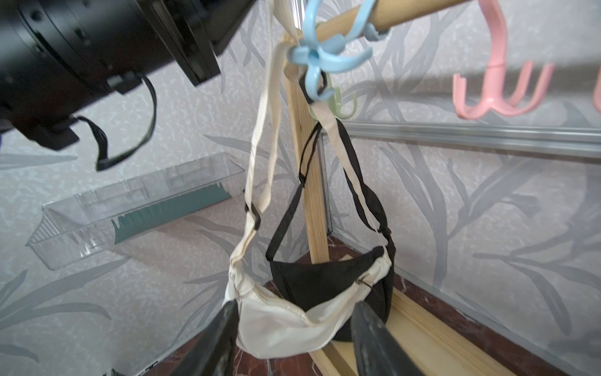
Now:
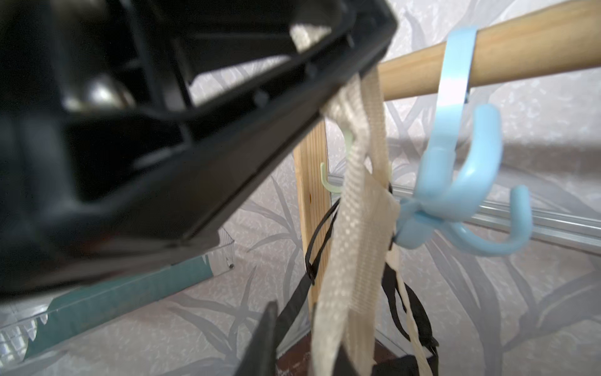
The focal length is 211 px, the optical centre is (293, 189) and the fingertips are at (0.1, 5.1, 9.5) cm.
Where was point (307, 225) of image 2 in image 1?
[299, 146]
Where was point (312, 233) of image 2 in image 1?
[302, 149]
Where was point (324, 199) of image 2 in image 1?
[310, 124]
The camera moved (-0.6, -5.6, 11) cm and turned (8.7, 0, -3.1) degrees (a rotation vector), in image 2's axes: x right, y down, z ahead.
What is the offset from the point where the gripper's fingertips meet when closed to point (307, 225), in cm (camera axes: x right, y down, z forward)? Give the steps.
In image 1: (299, 146)
Lens distortion: small, but non-square pixels can throw off triangulation
Estimated depth ~ 30.2 cm
Right of the camera ~ 2.0 cm
Down from the camera ~ 4.8 cm
Offset = (right, down, depth) - fingertips = (2.0, 4.8, 30.2) - (0.1, 5.1, 9.5) = (1.9, -0.3, 20.7) cm
Would closing now pinch that exact spot? no
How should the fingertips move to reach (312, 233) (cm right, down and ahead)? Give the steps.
In image 1: (302, 149)
Lens distortion: small, but non-square pixels can throw off triangulation
Estimated depth ~ 30.6 cm
Right of the camera ~ 2.8 cm
Down from the camera ~ 5.9 cm
Offset = (right, down, depth) - fingertips = (2.8, 5.9, 30.6) - (0.1, 5.1, 9.5) = (2.7, 0.8, 21.1) cm
Would closing now pinch that exact spot? no
